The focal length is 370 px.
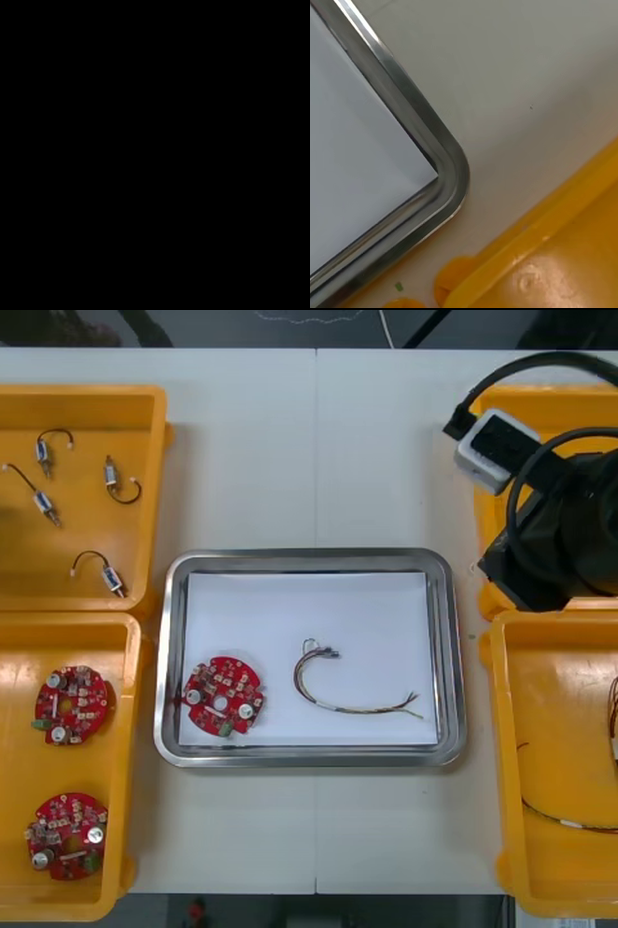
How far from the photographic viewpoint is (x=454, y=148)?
11.09 inches

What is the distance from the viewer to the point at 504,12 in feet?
1.068

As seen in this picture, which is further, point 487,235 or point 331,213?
point 487,235

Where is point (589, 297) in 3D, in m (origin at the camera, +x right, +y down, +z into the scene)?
(0.113, 0.130, 0.339)

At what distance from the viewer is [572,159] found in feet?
1.118

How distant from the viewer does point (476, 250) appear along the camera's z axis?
316mm

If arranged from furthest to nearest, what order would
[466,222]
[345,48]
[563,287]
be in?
[563,287]
[466,222]
[345,48]

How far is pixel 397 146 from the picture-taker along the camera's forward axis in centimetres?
29.7

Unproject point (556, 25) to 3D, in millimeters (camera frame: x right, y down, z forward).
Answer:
(82, -114, 338)

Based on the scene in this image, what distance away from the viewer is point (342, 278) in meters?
0.269

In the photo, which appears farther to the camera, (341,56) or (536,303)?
(536,303)

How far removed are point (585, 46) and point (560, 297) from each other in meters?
0.226

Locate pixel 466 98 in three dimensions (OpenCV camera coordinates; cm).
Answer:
(0.1, -4.7, 31.5)

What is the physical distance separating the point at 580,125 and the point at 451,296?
193 mm

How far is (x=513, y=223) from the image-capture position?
32.5cm

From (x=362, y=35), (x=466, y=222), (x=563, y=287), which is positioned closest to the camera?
(x=362, y=35)

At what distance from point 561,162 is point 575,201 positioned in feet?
0.250

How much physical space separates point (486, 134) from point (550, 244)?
11.2 cm

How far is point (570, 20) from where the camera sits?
342 mm

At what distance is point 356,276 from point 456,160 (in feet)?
0.377

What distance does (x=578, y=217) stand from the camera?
0.338 m

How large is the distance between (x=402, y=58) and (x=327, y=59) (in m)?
0.060

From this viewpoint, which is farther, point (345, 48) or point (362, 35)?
point (345, 48)
